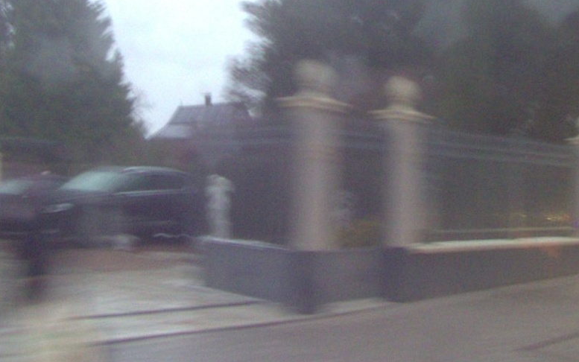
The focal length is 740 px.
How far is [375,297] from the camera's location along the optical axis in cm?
958

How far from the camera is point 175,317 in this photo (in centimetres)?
757

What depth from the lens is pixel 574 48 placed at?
52.6 ft

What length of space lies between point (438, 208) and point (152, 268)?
174 inches

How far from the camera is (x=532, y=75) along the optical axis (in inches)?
650

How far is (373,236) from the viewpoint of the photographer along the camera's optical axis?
9276mm

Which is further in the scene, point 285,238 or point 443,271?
point 443,271

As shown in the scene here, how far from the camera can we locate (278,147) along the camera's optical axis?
867 cm

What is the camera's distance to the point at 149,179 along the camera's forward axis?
15.8m

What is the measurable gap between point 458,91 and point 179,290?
5.80 metres

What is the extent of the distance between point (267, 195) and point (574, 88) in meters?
9.75

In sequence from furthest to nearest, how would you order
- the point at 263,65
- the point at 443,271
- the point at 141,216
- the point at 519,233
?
the point at 263,65 → the point at 141,216 → the point at 519,233 → the point at 443,271

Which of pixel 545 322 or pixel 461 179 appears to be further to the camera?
pixel 461 179

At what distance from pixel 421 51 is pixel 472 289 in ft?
27.8

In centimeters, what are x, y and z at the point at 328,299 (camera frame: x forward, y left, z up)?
(853, -43, -131)

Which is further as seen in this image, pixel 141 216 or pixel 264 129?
pixel 141 216

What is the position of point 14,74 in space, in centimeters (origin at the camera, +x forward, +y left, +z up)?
(5096, 1938, 721)

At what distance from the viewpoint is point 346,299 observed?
8.87m

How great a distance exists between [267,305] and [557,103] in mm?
10169

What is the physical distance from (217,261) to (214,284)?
282 millimetres

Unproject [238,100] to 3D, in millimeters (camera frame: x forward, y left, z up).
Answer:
(23278, 1638, 2435)

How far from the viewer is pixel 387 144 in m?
9.42

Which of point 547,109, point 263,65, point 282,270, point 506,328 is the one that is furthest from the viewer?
point 263,65
